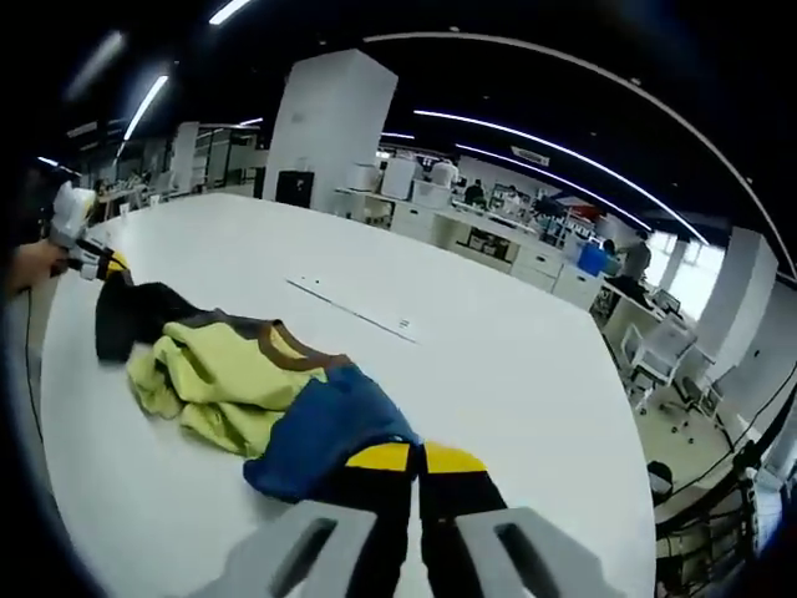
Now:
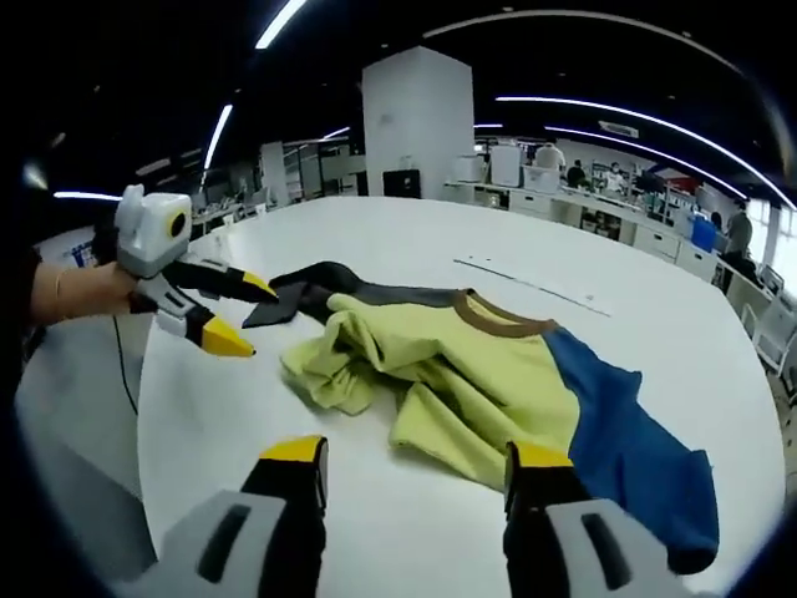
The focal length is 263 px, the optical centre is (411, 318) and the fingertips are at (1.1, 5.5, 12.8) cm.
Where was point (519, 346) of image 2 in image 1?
[300, 379]
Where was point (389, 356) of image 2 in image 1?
[193, 380]
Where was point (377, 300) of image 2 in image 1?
[200, 324]
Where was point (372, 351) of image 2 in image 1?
[176, 377]
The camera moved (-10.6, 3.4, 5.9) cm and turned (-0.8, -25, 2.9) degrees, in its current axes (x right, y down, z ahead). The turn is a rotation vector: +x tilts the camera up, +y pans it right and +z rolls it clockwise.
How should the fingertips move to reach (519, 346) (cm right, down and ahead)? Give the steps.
Match in image 1: (300, 379)
Lens distortion: too large to triangulate
Estimated depth ≈ 25.5 cm
Right of the camera ≈ 11.3 cm
Down from the camera ≈ 2.9 cm
From the fingertips = (right, down, depth) - fingertips = (11.3, 2.9, 25.5) - (1.1, 5.5, 12.8) = (10.2, -2.6, 12.7) cm
Between the fingers? no
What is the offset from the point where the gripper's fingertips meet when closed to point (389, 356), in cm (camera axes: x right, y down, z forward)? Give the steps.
Match in image 1: (193, 380)
Lens distortion: too large to triangulate
Estimated depth ≈ 19.5 cm
Right of the camera = (x - centre x) * depth / focal length = (389 - 411) * 19.5 / 263 = -1.6 cm
Down from the camera = (y - centre y) * depth / focal length = (356 - 318) * 19.5 / 263 = 2.8 cm
From the fingertips = (right, down, depth) - fingertips = (-1.6, 2.8, 19.5) - (1.1, 5.5, 12.8) = (-2.7, -2.7, 6.7) cm
Between the fingers? no
